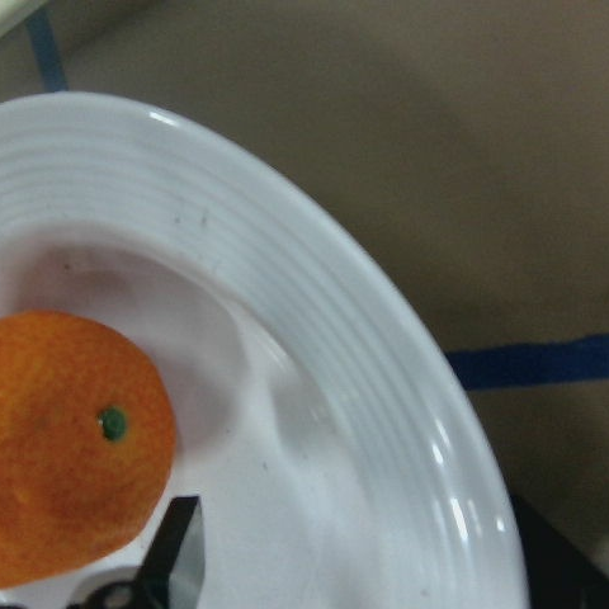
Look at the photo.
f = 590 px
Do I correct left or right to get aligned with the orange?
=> Left.
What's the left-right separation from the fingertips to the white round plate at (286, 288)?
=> 0.6 inches left.
